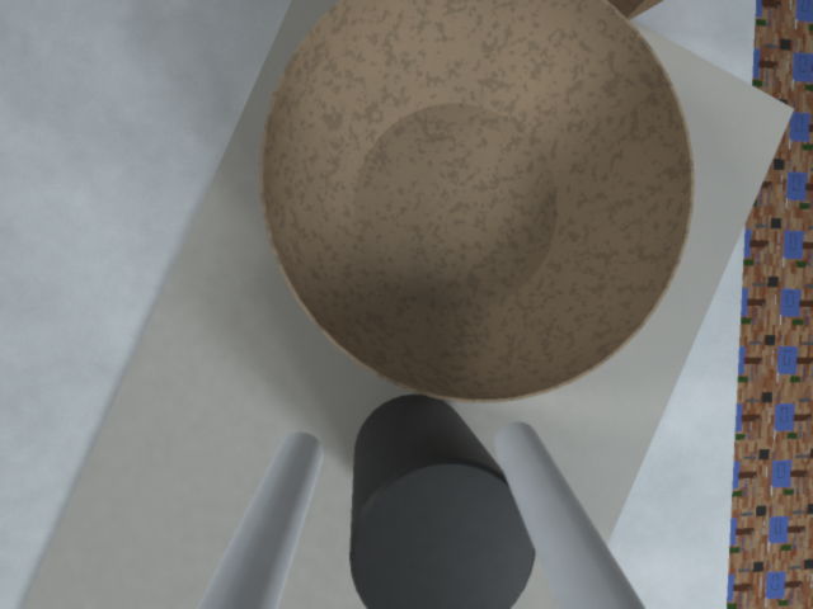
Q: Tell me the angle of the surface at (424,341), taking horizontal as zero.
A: 43 deg
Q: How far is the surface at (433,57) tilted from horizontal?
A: 42 deg
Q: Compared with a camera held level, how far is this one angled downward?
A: 84 deg
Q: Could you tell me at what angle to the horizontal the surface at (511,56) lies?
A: 49 deg
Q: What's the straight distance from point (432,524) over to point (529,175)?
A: 15 cm
